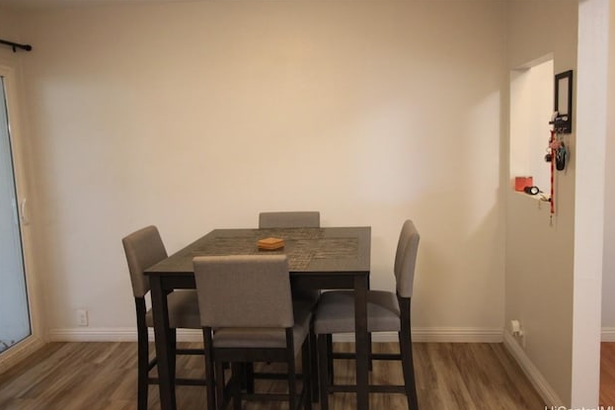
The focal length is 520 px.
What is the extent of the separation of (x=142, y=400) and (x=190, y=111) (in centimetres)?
199

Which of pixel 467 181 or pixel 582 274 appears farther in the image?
pixel 467 181

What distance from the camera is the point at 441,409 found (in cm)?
286

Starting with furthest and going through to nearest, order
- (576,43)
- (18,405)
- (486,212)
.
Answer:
(486,212) > (18,405) > (576,43)

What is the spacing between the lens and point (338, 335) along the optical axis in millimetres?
3855

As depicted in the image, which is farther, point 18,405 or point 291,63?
point 291,63

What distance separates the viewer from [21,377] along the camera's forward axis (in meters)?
3.47

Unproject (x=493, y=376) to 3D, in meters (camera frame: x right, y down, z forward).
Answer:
(1.15, 1.06, 3.22)

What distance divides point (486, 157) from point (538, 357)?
4.45 ft

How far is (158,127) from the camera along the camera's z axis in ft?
12.6

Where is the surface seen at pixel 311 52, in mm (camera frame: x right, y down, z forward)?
(28, -1066, 3660)

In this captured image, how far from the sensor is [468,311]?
12.4ft

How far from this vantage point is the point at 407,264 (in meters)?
2.62

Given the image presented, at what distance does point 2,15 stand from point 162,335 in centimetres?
269

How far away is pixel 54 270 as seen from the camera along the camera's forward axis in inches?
159

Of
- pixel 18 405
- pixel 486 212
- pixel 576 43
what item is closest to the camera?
pixel 576 43

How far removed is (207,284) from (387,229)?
1748 mm

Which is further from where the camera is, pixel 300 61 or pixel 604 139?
pixel 300 61

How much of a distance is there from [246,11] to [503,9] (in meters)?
1.76

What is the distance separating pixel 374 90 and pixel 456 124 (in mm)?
619

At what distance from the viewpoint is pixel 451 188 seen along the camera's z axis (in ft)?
12.1

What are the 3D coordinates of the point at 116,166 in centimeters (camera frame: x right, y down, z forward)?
(-142, -29, 390)

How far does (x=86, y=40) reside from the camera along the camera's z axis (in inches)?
150
